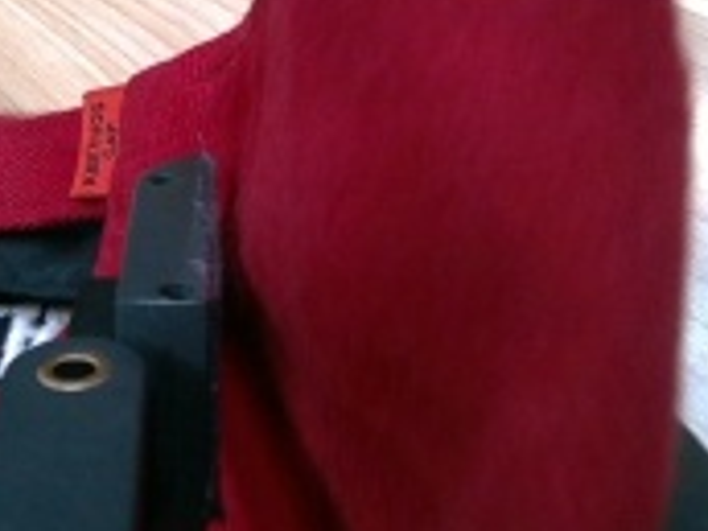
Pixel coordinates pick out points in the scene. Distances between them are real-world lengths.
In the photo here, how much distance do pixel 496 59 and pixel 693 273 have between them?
0.159 meters

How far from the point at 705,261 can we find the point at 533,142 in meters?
0.159

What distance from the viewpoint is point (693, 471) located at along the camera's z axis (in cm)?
7.3

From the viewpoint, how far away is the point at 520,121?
0.206 feet

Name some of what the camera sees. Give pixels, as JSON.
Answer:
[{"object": "orange tag", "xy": [96, 146]}]

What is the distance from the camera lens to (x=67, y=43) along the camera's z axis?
29.7 cm

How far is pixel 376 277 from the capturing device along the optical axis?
7.3 cm

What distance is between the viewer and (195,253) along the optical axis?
0.090 metres

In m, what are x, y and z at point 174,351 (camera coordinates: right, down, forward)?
(-0.017, 0.008, 0.082)

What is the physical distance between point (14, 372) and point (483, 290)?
0.128ft

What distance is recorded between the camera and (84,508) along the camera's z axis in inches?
2.36

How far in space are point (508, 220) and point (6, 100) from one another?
0.873ft

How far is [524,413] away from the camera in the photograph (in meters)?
0.063

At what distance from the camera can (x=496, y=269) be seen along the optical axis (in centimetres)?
6.4

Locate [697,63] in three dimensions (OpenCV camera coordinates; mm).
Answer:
(83, -50, 235)
